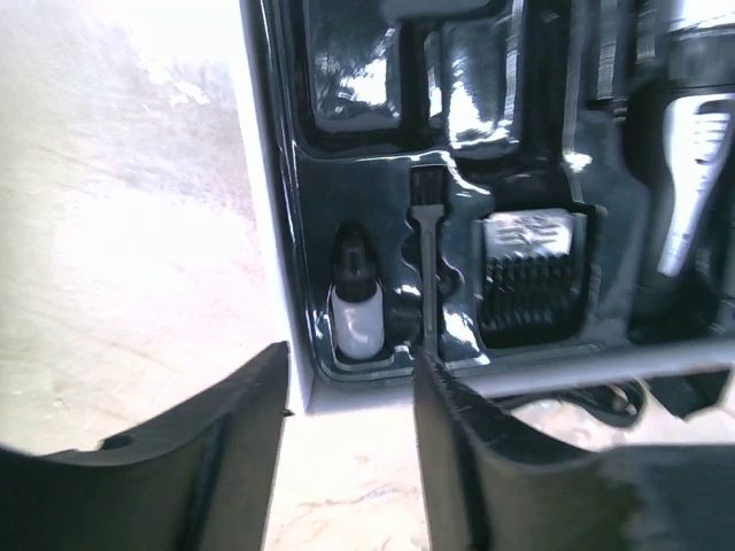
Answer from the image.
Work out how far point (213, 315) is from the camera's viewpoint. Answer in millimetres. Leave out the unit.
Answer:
235
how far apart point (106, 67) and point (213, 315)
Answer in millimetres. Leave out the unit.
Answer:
122
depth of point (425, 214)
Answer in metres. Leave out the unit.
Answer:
0.172
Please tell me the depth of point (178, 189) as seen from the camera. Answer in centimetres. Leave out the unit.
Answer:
21.0
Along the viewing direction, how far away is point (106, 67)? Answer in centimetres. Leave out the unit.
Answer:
18.9
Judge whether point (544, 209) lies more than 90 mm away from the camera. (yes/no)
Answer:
yes
